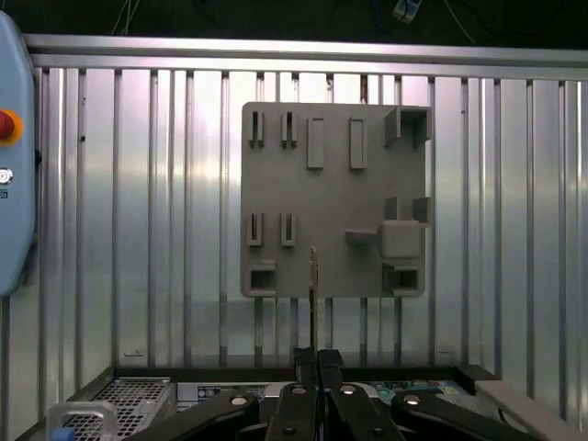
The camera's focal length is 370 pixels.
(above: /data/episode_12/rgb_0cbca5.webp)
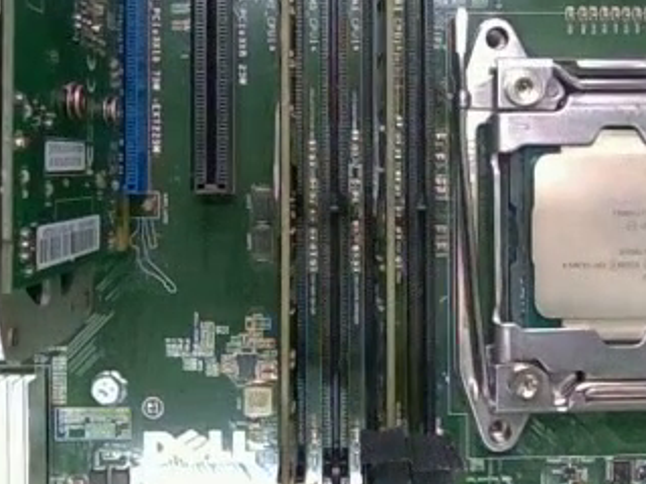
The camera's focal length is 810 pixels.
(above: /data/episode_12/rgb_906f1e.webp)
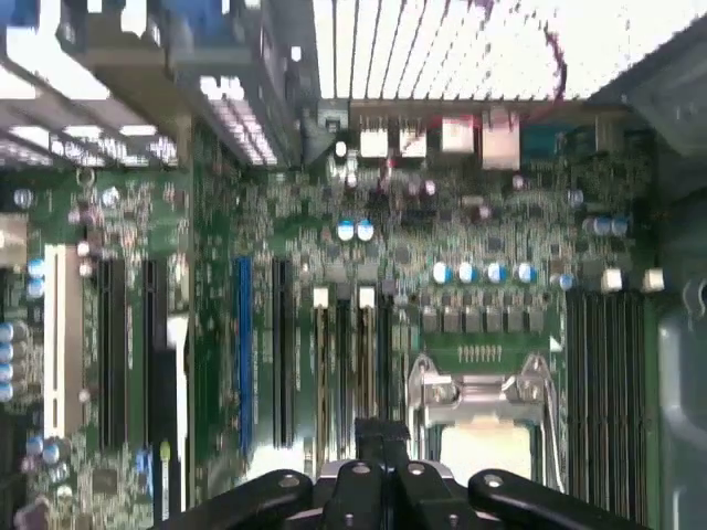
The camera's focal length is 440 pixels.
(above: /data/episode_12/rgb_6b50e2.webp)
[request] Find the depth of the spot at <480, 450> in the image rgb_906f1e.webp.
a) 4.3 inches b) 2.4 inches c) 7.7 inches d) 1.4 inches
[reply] c
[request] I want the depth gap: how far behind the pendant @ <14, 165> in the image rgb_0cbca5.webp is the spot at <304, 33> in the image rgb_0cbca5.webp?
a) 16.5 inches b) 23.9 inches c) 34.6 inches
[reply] c
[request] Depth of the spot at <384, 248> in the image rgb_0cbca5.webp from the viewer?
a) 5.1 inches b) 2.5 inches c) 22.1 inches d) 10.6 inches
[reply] d
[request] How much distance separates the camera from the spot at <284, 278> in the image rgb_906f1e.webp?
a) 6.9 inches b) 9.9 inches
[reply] a
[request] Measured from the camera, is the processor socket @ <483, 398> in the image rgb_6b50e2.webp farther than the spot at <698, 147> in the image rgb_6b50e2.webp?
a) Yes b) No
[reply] a
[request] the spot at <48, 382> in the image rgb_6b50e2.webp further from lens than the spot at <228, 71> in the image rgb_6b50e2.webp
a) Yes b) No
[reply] a
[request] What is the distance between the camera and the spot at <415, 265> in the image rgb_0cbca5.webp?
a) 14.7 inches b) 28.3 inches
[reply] a
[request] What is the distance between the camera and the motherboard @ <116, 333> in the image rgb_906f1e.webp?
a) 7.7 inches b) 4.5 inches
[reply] a
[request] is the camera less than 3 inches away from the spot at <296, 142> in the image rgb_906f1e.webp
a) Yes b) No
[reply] b
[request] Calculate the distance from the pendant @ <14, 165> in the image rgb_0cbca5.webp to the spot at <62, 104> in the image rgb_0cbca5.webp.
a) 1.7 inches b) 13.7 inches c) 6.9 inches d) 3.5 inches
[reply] d
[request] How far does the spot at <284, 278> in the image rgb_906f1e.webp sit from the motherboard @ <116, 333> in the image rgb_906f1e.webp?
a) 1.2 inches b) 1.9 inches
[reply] b
